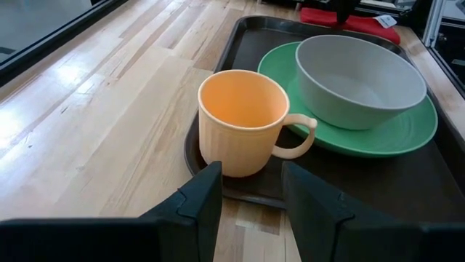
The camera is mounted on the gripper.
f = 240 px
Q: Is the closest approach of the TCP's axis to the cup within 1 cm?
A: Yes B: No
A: B: No
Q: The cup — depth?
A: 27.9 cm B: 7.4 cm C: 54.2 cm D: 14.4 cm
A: A: 27.9 cm
